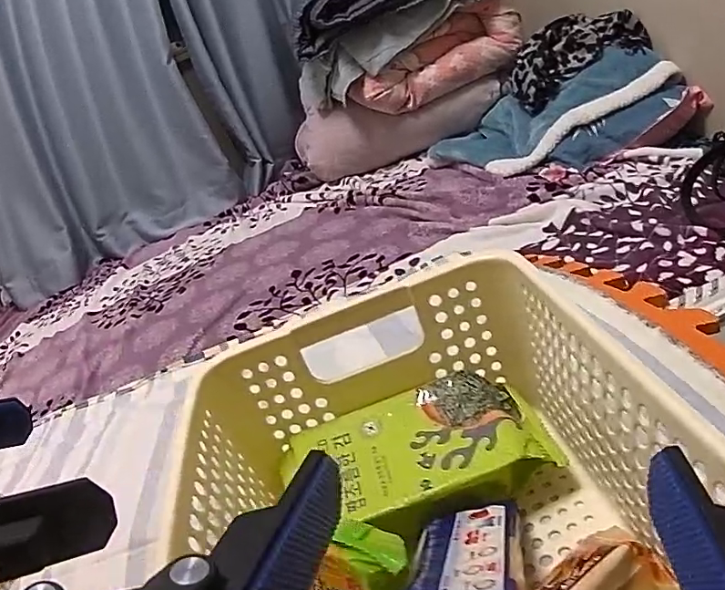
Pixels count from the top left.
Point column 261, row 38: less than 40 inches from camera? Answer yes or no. No
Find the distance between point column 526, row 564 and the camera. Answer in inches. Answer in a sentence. I'd estimate 9.2 inches.
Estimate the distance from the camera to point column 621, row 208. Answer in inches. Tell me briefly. Approximately 30.8 inches.
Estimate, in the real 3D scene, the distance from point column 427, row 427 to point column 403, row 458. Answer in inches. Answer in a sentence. I get 0.9 inches.
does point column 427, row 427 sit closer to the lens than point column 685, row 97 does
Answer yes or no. Yes
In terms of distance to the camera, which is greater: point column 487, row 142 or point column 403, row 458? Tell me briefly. Looks like point column 487, row 142.
